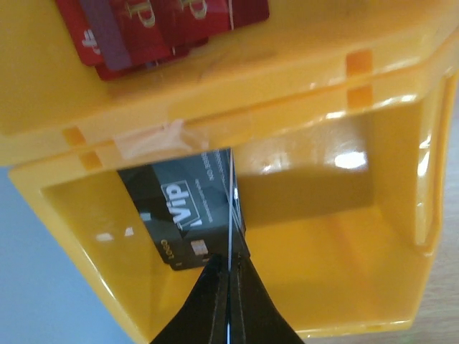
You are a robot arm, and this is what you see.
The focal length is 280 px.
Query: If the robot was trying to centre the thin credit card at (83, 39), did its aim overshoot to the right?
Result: yes
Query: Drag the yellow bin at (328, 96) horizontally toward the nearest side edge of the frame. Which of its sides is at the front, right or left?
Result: right
